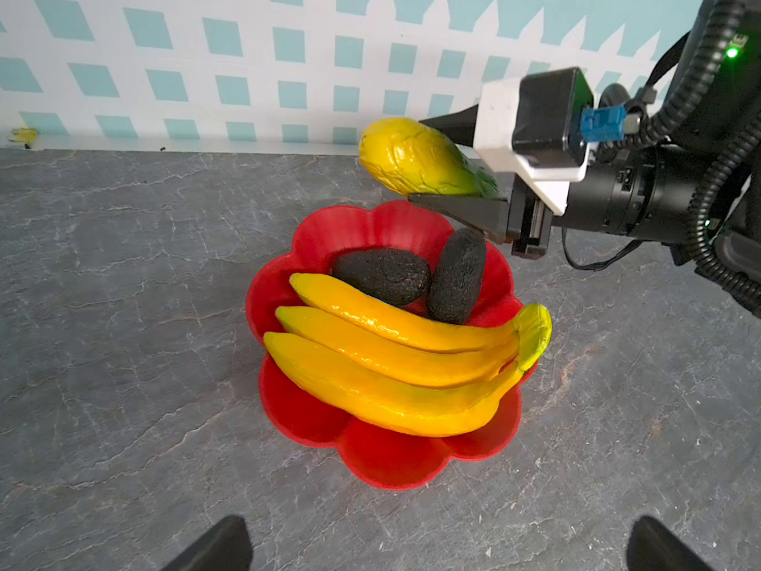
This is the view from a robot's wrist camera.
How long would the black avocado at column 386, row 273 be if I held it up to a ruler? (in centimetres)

8.3

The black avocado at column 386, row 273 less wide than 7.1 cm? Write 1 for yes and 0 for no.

1

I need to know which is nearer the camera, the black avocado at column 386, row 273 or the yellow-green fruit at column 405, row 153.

yellow-green fruit

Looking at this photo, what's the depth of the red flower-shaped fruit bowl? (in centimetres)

29.2

